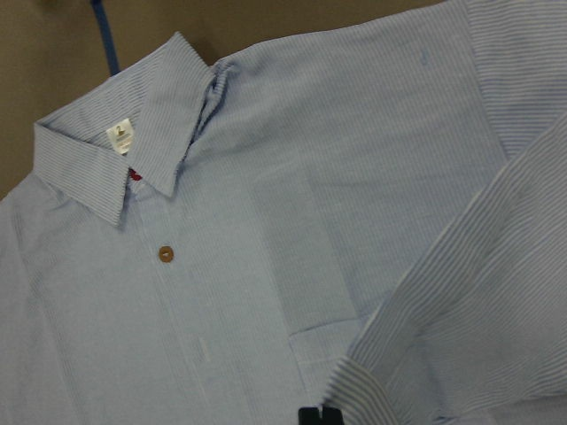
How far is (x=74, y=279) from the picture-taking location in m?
0.363

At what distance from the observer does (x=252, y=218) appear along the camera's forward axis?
0.990 ft

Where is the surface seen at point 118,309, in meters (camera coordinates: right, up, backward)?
(-0.141, -0.083, -0.346)

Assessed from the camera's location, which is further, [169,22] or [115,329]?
[115,329]

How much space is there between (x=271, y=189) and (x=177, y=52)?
126 mm

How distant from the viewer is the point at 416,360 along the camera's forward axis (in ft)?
0.685

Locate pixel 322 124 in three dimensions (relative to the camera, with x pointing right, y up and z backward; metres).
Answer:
(0.026, 0.060, -0.282)

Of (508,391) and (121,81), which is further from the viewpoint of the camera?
(121,81)

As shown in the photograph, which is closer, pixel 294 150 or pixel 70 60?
pixel 294 150

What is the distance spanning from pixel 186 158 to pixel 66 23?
6.78 inches

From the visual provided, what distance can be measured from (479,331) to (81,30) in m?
0.377

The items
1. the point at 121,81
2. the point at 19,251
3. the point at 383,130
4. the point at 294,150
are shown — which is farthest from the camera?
the point at 19,251

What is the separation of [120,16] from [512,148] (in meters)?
0.312

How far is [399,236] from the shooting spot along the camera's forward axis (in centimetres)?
26.6

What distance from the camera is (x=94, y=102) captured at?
1.144ft

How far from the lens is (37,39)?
0.368 metres

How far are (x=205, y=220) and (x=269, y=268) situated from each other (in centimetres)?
6.3

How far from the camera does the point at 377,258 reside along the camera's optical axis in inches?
10.70

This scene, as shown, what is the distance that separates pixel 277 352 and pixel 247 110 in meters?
0.177

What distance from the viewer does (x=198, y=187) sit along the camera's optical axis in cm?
31.8

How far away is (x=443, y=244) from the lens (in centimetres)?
18.9

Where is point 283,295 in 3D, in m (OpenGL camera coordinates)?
(-0.001, -0.060, -0.293)

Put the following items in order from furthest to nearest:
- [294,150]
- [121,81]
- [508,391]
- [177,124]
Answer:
[121,81] → [177,124] → [294,150] → [508,391]
